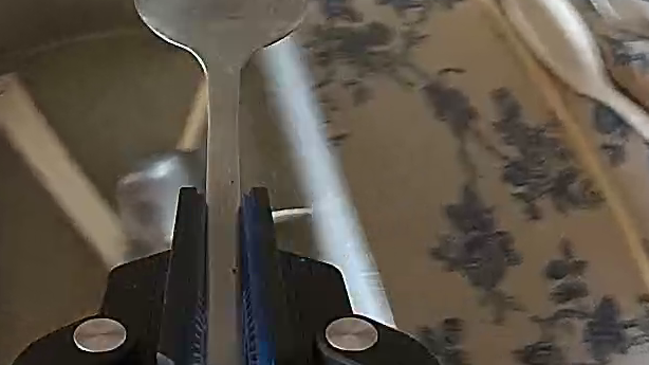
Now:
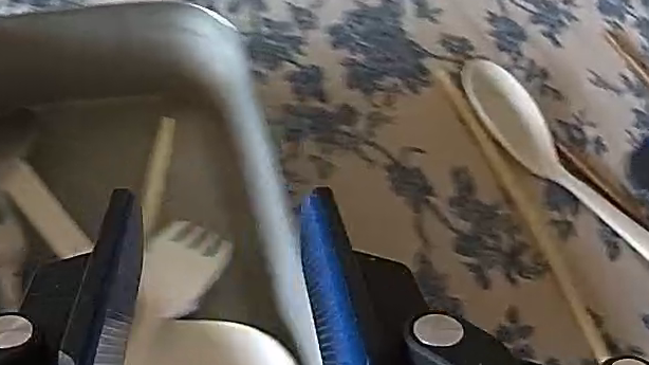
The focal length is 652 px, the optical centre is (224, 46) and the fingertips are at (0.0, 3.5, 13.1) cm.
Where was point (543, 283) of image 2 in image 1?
[596, 212]
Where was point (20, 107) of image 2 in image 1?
[27, 46]
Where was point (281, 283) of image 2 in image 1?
[320, 223]
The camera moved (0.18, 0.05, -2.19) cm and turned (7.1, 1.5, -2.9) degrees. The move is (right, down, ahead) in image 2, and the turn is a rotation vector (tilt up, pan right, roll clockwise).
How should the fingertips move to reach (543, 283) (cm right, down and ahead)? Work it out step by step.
In image 1: (596, 212)
Lens distortion: too large to triangulate
Depth by eye ≈ 22.9 cm
Right of the camera ≈ 12.9 cm
Down from the camera ≈ 9.6 cm
From the fingertips = (right, down, depth) − fingertips = (12.9, 9.6, 22.9) − (0.0, 3.5, 13.1) = (12.9, 6.1, 9.8) cm
Is that point where the fingertips would close? no
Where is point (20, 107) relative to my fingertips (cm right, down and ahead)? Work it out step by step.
In image 1: (27, 46)
Lens distortion: too large to triangulate
Depth by eye ≈ 26.8 cm
Right of the camera ≈ -8.7 cm
Down from the camera ≈ 2.6 cm
From the fingertips = (right, down, depth) − fingertips = (-8.7, 2.6, 26.8) − (0.0, 3.5, 13.1) = (-8.7, -0.9, 13.7) cm
Is that point where the fingertips would close? no
